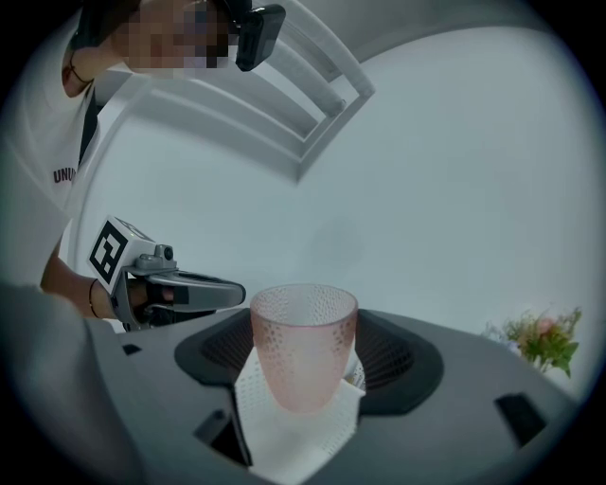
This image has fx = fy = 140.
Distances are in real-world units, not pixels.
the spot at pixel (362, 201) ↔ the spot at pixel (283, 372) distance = 509mm
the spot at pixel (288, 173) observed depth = 696mm
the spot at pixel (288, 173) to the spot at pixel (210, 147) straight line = 381mm
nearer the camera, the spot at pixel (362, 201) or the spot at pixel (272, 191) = the spot at pixel (362, 201)
